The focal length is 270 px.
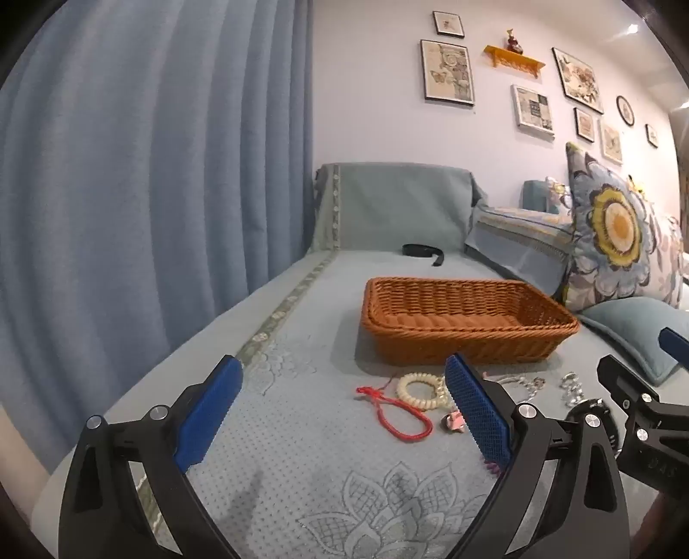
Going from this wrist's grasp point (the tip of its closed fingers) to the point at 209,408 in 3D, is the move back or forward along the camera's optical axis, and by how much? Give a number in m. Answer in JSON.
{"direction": "back", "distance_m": 0.055}

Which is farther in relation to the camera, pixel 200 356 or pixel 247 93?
pixel 247 93

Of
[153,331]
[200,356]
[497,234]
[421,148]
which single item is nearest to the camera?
[200,356]

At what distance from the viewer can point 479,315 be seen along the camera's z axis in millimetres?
402

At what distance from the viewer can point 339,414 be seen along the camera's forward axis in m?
0.23

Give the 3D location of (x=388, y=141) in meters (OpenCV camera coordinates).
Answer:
(0.244, -0.789, 1.296)

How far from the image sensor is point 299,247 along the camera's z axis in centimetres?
124.3

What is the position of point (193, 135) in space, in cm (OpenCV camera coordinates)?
(-31.4, -31.2, 42.5)

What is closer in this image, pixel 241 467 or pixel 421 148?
pixel 241 467

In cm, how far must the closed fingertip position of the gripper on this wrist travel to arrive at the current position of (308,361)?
20.2

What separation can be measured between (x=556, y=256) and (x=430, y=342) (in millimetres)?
536

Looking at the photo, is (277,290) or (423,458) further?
(277,290)

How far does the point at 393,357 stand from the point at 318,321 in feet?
0.57

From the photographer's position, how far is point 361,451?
0.18 m

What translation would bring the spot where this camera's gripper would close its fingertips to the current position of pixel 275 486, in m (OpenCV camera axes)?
(-0.050, 0.113, 0.017)

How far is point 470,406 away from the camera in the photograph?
80 mm

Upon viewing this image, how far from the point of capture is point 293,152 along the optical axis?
3.631 feet

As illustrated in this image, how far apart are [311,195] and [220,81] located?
862 millimetres

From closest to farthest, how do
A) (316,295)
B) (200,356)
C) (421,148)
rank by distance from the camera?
(200,356), (316,295), (421,148)

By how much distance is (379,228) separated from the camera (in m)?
1.23

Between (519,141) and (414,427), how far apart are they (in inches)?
67.51

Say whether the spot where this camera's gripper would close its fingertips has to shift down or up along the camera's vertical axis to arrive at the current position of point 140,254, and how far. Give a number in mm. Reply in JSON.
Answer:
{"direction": "up", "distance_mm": 86}

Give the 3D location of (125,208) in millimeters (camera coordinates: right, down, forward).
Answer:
(-355, -124, 308)

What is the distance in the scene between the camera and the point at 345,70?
118.5 cm

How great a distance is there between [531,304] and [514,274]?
0.40 metres

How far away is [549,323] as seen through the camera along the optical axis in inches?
11.75

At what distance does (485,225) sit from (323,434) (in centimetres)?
111.8
